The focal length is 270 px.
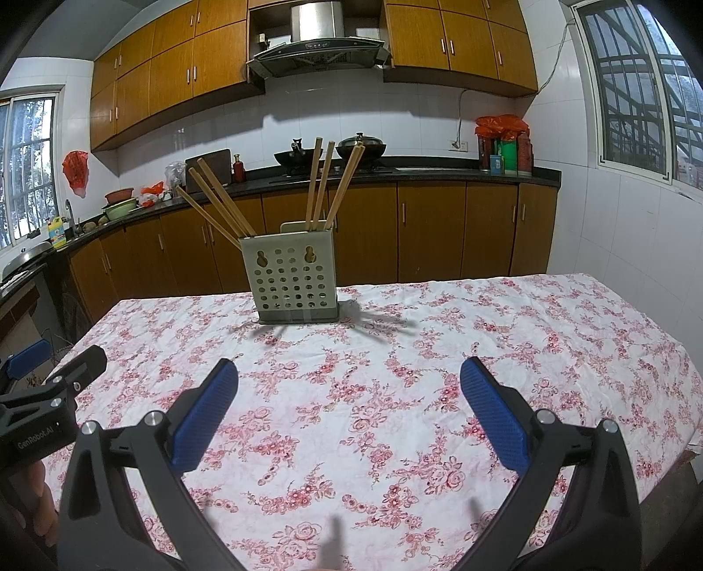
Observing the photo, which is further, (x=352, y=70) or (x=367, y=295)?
(x=352, y=70)

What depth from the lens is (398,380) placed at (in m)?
0.297

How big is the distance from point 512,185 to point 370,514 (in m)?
1.779

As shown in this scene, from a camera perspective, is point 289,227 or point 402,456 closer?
point 402,456

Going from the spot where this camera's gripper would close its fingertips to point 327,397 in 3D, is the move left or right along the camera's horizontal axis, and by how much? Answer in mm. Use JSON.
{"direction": "left", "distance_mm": 26}

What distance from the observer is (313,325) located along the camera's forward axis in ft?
1.350

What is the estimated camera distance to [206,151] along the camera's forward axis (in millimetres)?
1757

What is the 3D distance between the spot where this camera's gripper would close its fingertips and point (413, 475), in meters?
0.151

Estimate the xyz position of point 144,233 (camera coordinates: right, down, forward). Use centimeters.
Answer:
(-143.3, -37.2, 146.6)

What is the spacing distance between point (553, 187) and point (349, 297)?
5.871ft

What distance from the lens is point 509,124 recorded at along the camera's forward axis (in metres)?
1.494

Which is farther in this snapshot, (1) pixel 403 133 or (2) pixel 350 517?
(1) pixel 403 133

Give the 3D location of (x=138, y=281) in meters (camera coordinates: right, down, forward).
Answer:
(-1.620, -0.041, 1.611)

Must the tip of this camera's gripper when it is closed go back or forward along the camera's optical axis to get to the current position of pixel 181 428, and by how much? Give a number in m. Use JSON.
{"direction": "back", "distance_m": 0.066}

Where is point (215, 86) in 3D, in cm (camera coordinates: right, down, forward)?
(-87.7, -130.8, 124.1)

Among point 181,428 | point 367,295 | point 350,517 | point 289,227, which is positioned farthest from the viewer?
point 367,295

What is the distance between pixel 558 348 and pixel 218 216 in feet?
5.466

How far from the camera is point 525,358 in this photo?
0.974ft

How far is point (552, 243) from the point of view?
5.048 feet

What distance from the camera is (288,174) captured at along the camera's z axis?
1.625m

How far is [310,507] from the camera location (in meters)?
0.166

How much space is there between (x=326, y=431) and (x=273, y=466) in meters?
0.064

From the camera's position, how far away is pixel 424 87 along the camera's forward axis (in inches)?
62.37

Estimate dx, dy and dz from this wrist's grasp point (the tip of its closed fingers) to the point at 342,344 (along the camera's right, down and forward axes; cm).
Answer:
(-1.0, 4.3, 23.7)

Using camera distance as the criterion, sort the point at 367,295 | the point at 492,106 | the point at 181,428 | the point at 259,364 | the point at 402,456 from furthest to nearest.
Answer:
the point at 492,106
the point at 367,295
the point at 259,364
the point at 402,456
the point at 181,428

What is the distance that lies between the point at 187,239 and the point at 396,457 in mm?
1752

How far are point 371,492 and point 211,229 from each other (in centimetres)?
165.0
